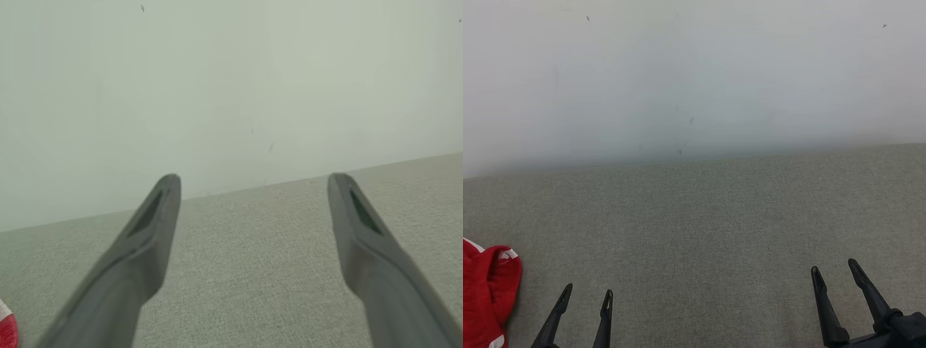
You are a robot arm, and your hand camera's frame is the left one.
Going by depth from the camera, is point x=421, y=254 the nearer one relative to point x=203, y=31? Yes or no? yes
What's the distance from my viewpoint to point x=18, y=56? 533mm
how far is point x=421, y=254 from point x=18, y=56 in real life 567mm
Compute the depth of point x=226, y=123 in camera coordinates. 631mm
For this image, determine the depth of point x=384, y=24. 629mm
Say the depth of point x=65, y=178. 606mm
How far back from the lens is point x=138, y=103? 590mm
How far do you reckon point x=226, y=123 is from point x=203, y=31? 153mm
